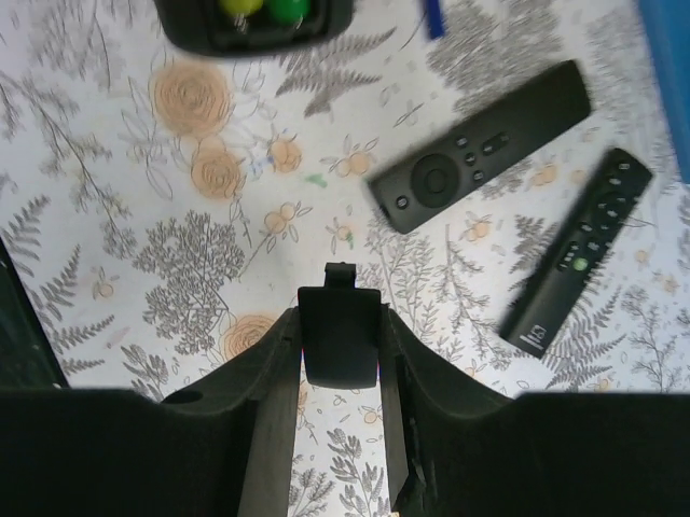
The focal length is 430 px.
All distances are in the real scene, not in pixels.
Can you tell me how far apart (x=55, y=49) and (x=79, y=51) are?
0.01 metres

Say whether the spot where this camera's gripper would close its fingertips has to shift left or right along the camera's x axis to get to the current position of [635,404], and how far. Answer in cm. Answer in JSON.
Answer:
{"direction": "right", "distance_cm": 2.5}

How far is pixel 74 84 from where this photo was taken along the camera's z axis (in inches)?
8.28

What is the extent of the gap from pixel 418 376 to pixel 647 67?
0.31 meters

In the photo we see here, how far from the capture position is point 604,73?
0.28m

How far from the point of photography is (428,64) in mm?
248

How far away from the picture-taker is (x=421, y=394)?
7.6 centimetres

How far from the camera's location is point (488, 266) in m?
0.29

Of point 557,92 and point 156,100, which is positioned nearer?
point 156,100

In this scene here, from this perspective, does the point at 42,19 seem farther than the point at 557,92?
No

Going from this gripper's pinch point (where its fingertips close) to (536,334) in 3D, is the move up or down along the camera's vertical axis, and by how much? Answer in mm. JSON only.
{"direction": "down", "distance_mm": 30}

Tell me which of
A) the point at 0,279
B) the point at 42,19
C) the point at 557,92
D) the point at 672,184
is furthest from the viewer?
the point at 672,184

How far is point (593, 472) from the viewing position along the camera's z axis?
0.099ft

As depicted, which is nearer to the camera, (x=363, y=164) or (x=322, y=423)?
(x=363, y=164)

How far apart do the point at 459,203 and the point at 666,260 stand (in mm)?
185

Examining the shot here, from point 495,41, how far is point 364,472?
11.79 inches

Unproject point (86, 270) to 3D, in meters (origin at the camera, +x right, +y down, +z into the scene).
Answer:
(-0.142, 0.004, 0.231)

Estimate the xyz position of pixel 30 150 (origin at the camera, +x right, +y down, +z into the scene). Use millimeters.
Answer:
(-160, -57, 212)

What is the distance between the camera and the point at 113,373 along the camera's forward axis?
0.25 meters

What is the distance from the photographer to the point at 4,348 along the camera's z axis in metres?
0.23

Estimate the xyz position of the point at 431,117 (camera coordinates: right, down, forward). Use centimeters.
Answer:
(5.2, -8.8, 25.6)

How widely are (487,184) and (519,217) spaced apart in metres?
0.03

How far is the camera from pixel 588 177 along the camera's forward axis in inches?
11.43

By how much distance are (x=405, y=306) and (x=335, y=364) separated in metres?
0.13

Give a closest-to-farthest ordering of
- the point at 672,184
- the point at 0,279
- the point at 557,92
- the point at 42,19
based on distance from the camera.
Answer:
the point at 42,19
the point at 0,279
the point at 557,92
the point at 672,184

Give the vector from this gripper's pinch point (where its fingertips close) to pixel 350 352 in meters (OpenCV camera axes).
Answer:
(0.003, 0.013, 0.003)

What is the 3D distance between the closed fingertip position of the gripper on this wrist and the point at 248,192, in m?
0.12
